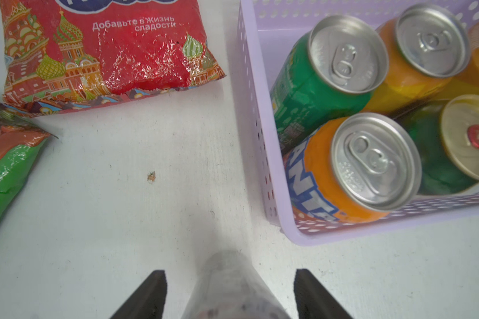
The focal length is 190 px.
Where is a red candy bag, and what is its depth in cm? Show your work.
Location: (105, 43)
Edges: (4, 49), (206, 38)
Size in the image = √((206 - 4)² + (49 - 38)²) = 202 px
True size ≈ 19.4 cm
Distance from the camera = focal length · true size / size in the image = 190 · 19.4 / 202 = 18.2 cm
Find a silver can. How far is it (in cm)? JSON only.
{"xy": [375, 159], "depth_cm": 11.1}
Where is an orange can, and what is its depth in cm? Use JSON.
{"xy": [425, 39], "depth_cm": 14.0}
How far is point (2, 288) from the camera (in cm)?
17.9
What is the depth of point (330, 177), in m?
0.112
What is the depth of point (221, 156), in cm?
22.4
